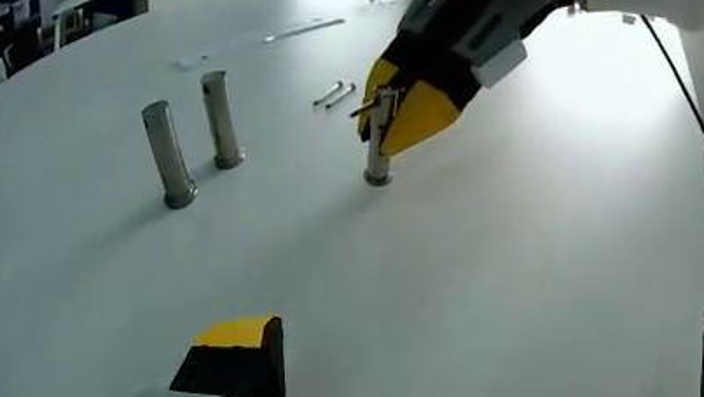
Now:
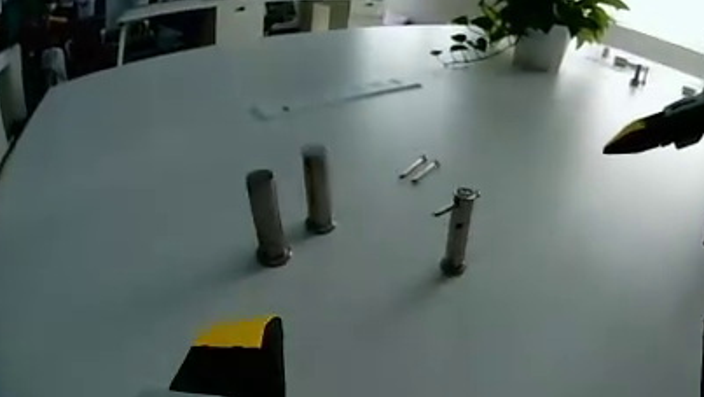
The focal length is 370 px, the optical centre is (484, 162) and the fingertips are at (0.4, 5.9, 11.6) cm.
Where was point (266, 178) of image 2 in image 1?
[161, 111]
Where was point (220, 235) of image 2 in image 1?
[132, 186]
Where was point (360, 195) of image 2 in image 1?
[273, 125]
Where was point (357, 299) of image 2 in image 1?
[265, 229]
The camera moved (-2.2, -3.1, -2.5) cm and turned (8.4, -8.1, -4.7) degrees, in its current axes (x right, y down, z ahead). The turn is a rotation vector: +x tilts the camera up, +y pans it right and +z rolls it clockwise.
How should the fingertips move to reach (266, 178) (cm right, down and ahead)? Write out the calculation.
Same point in image 1: (161, 111)
Lens distortion: too large to triangulate
Estimated depth: about 20.0 cm
Right of the camera: about -13.4 cm
Down from the camera: about 1.0 cm
Offset = (right, down, depth) - fingertips = (-13.4, 1.0, 20.0) - (0.4, 5.9, 11.6) = (-13.8, -4.9, 8.4) cm
Is that point where the fingertips would close? no
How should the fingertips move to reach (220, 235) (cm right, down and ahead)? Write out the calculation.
Same point in image 1: (132, 186)
Lens distortion: too large to triangulate
Estimated depth: about 22.8 cm
Right of the camera: about -20.3 cm
Down from the camera: about 5.6 cm
Offset = (right, down, depth) - fingertips = (-20.3, 5.6, 22.8) - (0.4, 5.9, 11.6) = (-20.7, -0.3, 11.2) cm
Is that point where the fingertips would close? no
